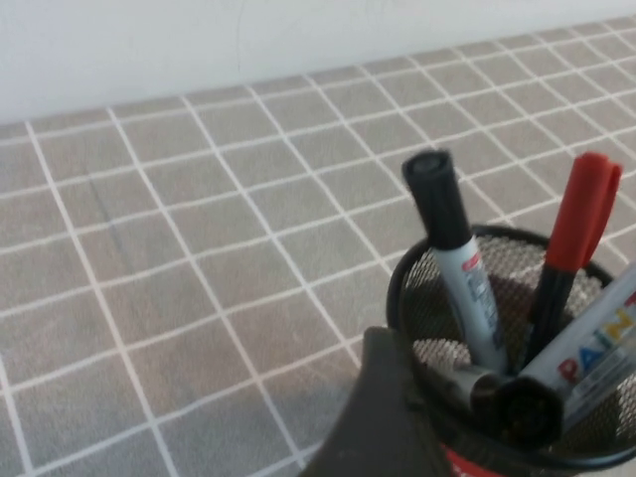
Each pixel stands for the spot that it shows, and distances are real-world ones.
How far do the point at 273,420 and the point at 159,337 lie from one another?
69mm

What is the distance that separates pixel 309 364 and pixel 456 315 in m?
0.092

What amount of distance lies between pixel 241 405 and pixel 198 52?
0.826 feet

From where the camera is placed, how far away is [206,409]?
0.873 ft

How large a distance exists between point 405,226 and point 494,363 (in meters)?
0.150

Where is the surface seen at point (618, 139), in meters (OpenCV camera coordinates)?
(0.234, -0.081, 0.463)

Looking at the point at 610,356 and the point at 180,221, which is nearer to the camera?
the point at 610,356

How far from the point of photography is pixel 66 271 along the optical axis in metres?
0.307

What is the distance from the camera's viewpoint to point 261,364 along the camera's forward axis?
0.285 meters

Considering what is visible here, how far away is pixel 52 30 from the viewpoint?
1.170 ft

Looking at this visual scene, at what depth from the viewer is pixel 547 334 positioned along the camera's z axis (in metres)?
0.218

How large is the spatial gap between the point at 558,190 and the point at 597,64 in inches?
7.97

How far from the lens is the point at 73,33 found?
1.193ft

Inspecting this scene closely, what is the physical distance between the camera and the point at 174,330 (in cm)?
29.2

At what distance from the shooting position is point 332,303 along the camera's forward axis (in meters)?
0.316

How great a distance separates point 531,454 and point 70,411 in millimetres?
190

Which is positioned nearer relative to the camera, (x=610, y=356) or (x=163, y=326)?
(x=610, y=356)

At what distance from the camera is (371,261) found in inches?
13.39

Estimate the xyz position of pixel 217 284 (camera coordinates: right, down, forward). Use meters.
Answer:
(-0.049, 0.020, 0.314)

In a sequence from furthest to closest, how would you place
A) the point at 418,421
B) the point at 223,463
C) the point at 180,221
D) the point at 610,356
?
the point at 180,221 > the point at 223,463 > the point at 610,356 > the point at 418,421

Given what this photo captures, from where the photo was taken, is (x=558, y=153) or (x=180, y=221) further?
(x=558, y=153)

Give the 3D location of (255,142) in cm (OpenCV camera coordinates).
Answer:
(-3.7, -6.9, 39.8)

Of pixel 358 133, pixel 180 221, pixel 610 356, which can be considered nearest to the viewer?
pixel 610 356
